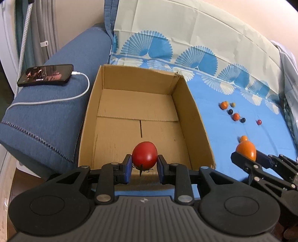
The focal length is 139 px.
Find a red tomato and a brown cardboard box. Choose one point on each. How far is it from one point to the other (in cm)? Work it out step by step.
Red tomato: pixel (145, 156), depth ≈ 14.0 cm
Brown cardboard box: pixel (143, 119), depth ≈ 44.1 cm
Gap across the image ≈ 4.9 cm
Depth gap = 44.1 − 14.0 = 30.1 cm
Total distance = √(gap across the image² + depth gap²) = √(4.9² + 30.1²) = 30.5 cm
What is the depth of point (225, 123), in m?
0.546
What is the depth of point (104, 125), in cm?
39.6
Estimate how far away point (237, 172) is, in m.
0.406
